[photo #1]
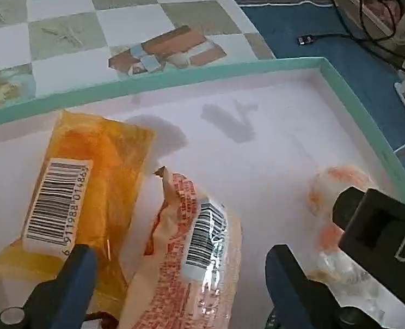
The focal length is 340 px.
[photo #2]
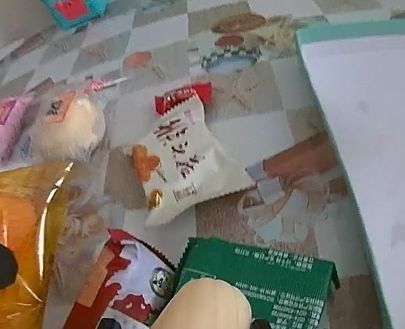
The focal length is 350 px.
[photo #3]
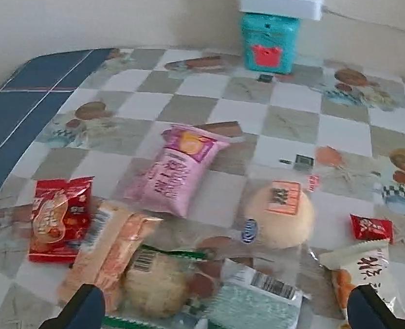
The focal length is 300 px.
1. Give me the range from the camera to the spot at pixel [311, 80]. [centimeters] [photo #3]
40.8 cm
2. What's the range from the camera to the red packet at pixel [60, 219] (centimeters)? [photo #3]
26.0 cm
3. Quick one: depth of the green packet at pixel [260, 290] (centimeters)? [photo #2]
14.5 cm
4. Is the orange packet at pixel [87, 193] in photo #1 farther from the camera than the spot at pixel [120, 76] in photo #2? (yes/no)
No
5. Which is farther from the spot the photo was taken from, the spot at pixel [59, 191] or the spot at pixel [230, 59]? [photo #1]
The spot at pixel [230, 59]
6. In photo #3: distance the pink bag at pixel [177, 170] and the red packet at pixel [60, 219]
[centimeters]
12.2 cm
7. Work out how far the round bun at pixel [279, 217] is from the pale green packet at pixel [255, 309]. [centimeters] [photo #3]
7.3 cm
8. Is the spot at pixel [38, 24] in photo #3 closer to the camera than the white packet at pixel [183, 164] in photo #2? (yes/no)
No
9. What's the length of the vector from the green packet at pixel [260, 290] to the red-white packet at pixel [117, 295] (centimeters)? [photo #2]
6.3 cm
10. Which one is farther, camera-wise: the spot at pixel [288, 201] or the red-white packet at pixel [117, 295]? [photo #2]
The spot at pixel [288, 201]
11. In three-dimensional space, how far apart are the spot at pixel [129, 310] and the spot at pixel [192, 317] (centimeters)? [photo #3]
5.3 cm
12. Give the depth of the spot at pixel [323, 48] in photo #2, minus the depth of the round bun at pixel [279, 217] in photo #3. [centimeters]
3.4 cm
